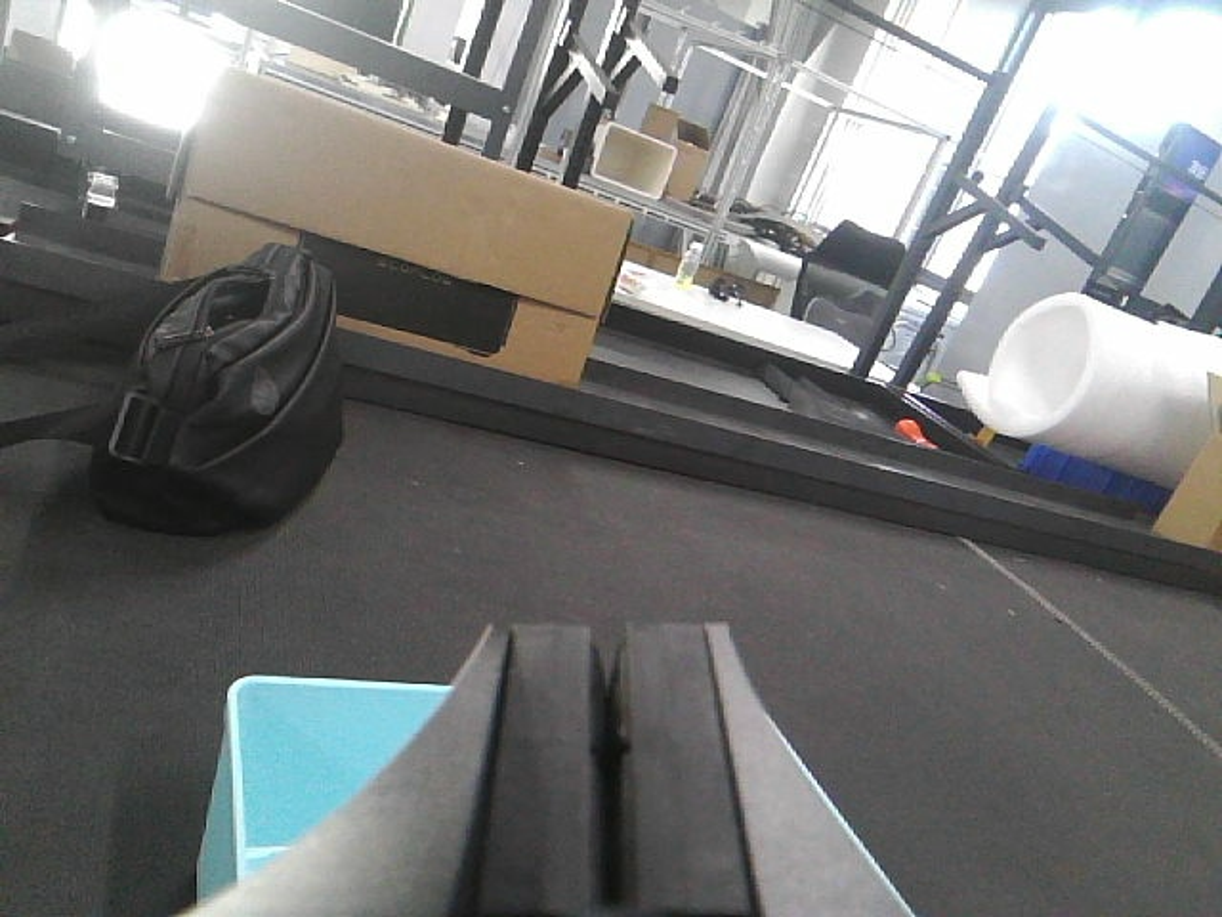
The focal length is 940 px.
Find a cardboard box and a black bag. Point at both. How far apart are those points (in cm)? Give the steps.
Cardboard box: at (440, 228), depth ≈ 102.9 cm
Black bag: at (218, 434), depth ≈ 68.0 cm
Difference across the image ≈ 24.2 cm
Depth difference = 102.9 − 68.0 = 34.9 cm
Total distance = √(difference across the image² + depth difference²) = √(24.2² + 34.9²) = 42.5 cm
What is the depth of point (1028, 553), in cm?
150.1
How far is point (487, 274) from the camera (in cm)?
104.6
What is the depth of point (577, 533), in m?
0.972
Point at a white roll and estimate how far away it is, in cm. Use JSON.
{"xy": [1066, 362], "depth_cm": 170.7}
